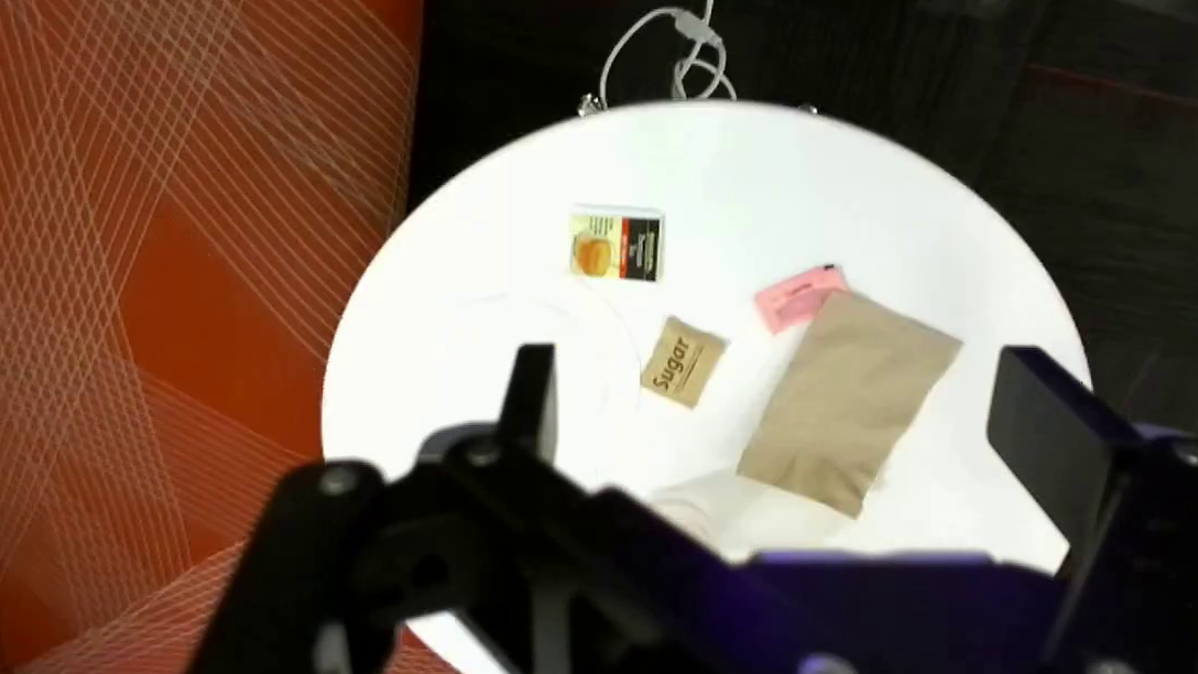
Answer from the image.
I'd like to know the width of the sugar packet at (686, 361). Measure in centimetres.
Looks like 4.7 cm.
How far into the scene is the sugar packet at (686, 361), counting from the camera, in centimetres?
Roughly 60.4 cm from the viewpoint.
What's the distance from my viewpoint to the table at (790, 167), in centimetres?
The depth is 54.5 cm.
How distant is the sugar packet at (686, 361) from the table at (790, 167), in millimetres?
I'd say 162 mm.
